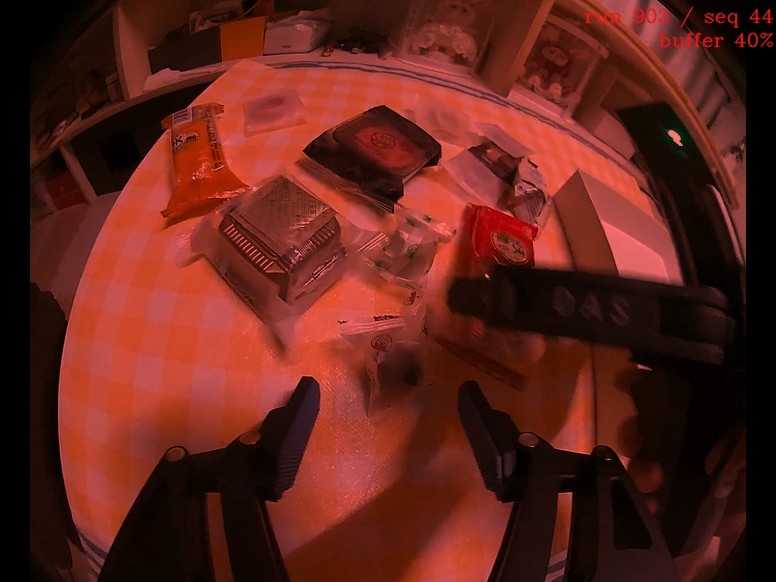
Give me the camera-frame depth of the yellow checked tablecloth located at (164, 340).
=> 14.0 centimeters.
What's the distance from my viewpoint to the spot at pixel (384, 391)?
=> 15.5 centimeters.
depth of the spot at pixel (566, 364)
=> 17.9 centimeters.
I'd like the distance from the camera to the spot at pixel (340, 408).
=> 14.9 centimeters.
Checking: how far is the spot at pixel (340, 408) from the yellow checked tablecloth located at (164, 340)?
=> 11.9 centimeters.
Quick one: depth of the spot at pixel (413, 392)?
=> 15.7 centimeters.
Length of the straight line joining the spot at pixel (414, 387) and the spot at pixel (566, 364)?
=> 12.2 centimeters.
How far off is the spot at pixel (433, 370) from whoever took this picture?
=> 16.4 centimeters.
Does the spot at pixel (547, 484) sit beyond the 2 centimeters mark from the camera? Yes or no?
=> Yes.
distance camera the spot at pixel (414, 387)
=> 15.8 centimeters.
